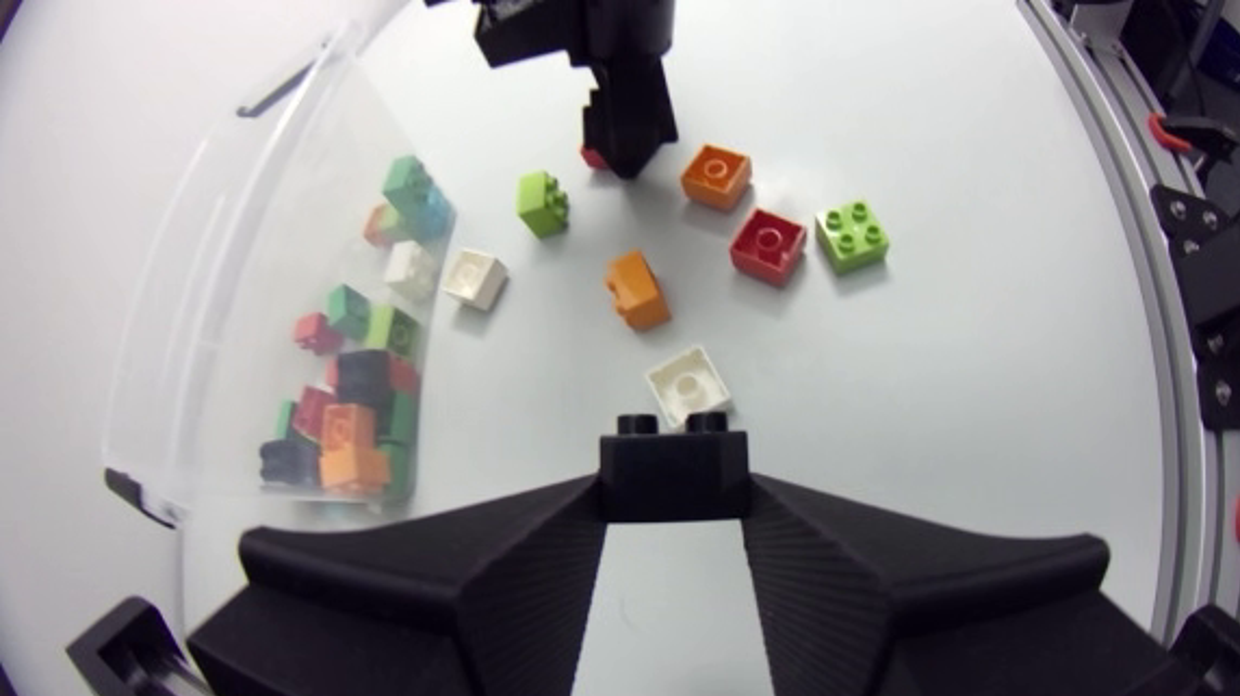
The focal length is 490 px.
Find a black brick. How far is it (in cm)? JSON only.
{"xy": [677, 452], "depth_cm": 10.3}
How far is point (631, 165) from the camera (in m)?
0.280
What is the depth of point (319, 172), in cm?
19.5
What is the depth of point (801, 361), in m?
0.250
